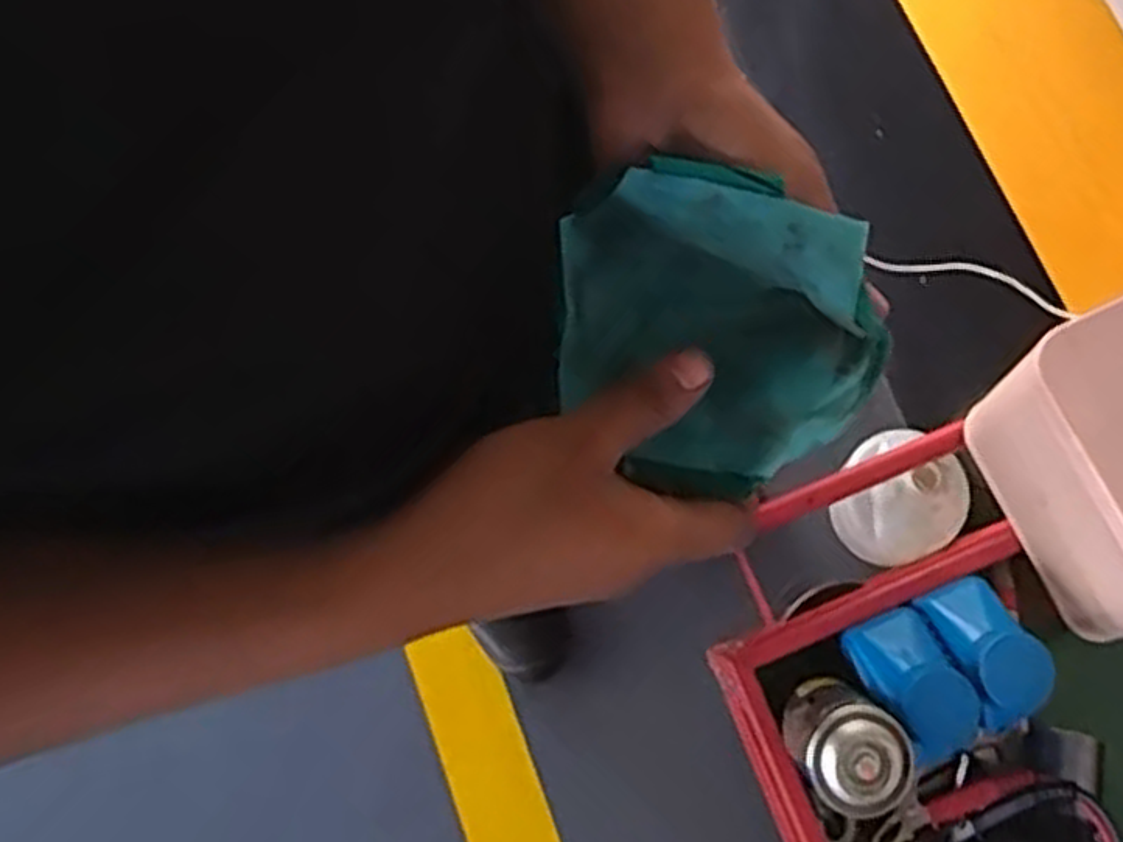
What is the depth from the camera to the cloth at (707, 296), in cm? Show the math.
Edges: (724, 164), (724, 500)
Physical size parallel to the image plane ≈ 13.2 cm
Apparent size = 500 - 164 = 336 px
Focal length ≈ 1070 px
Distance from the camera = focal length * physical size / apparent size = 1070 * 13.2 / 336 = 42.0 cm
